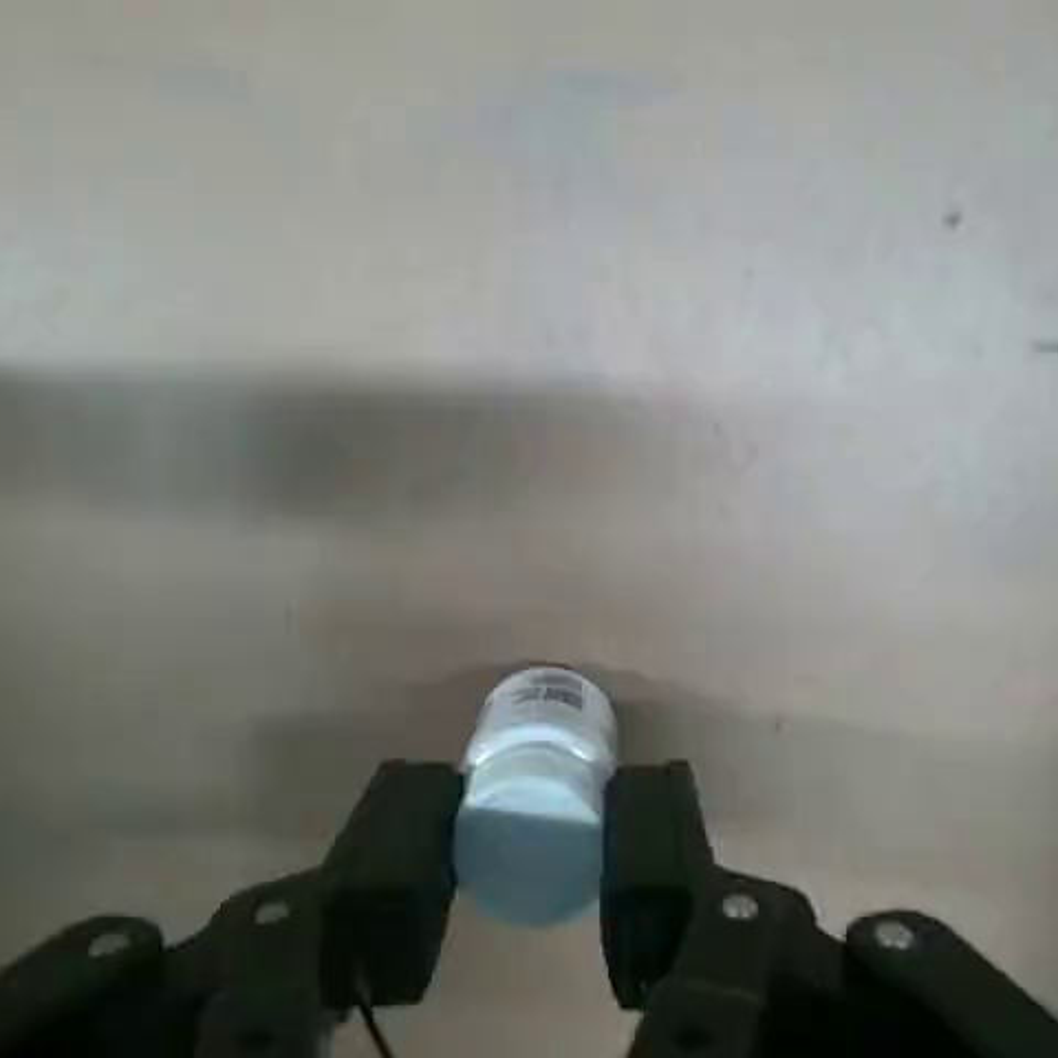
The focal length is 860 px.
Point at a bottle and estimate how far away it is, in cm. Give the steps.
Position in the image: (541, 759)
Edges: (465, 786), (602, 804)
Apparent size = sqrt((602 - 465)^2 + (804 - 786)^2) = 138 px
Actual size ≈ 2.2 cm
Distance = focal length * actual size / apparent size = 860 * 2.2 / 138 = 13.7 cm
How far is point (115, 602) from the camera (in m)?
0.201
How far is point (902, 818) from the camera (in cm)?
20.7
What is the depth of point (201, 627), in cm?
20.2
